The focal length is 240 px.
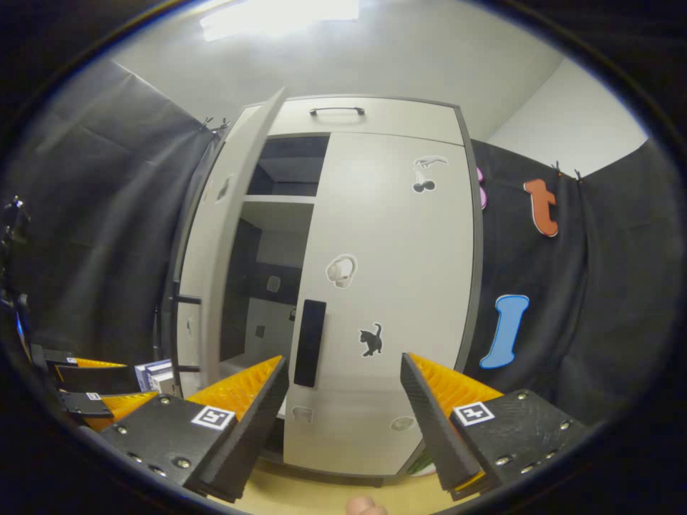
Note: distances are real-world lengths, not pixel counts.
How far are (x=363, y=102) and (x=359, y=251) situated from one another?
374 mm

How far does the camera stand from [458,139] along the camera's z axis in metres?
0.349

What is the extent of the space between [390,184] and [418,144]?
0.117m

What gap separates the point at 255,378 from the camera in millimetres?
110

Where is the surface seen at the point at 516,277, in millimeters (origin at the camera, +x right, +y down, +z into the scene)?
(594, 72, 626)

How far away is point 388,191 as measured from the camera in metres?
0.342

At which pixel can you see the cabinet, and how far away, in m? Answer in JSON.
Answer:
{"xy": [370, 114], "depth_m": 0.380}

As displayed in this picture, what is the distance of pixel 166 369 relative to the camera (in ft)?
1.298

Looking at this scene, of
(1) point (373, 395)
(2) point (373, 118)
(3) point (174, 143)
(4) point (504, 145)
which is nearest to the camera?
(1) point (373, 395)

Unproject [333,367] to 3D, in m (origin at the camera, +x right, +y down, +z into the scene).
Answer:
(-0.014, 0.183, 0.302)

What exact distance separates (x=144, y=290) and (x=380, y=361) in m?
0.771

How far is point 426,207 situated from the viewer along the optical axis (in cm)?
33.1

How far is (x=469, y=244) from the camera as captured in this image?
31.6cm

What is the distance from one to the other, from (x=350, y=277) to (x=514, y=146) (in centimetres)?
179.0

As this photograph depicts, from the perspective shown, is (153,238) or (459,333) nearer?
(459,333)

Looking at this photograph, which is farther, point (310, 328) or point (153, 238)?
point (153, 238)

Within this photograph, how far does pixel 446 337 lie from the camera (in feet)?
0.976

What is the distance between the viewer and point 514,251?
2.072 ft
